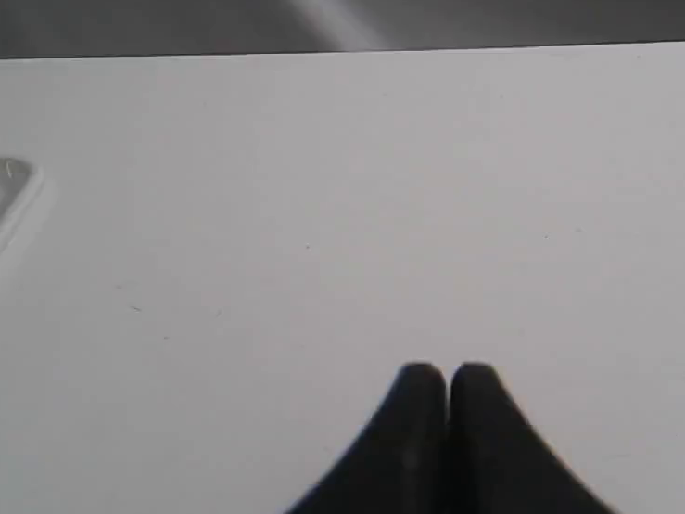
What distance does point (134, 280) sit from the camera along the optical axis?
423 mm

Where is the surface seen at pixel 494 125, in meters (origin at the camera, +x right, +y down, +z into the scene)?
(0.102, -0.089, 0.552)

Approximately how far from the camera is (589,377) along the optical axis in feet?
1.163

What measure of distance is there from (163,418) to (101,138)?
0.838 feet

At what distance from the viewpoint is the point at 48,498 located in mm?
317

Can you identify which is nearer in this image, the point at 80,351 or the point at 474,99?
the point at 80,351

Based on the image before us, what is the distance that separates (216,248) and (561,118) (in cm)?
25.9

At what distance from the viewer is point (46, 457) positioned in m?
0.332

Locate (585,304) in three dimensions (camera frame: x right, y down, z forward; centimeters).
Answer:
(11.8, 2.3, 39.5)

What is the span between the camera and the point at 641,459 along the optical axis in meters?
0.316

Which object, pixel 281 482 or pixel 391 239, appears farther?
pixel 391 239

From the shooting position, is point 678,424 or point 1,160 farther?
point 1,160

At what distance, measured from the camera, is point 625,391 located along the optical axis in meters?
0.346

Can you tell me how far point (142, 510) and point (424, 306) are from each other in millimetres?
157

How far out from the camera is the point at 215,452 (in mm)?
331

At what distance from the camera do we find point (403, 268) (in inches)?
16.71

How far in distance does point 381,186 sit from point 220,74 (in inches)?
7.84

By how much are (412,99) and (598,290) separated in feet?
0.777

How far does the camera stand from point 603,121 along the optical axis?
554 millimetres

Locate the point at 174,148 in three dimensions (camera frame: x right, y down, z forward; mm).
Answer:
(-104, -68, 535)

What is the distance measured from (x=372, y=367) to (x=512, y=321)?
7.3cm
